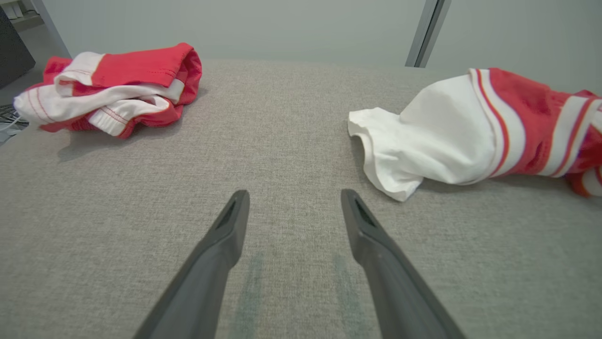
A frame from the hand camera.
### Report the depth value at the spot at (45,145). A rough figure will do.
0.20 m

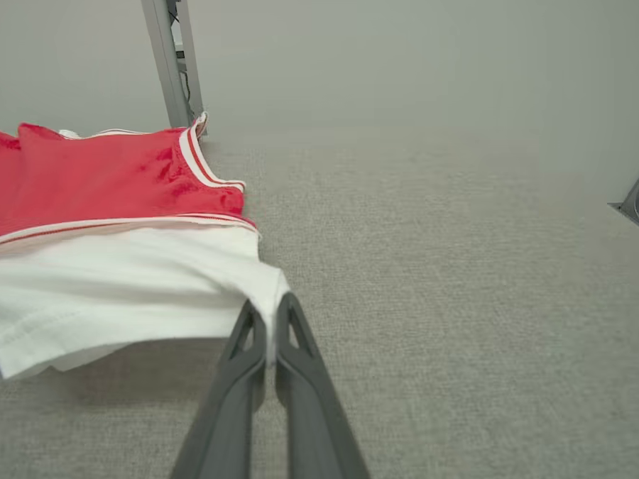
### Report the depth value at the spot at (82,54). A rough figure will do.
0.55 m

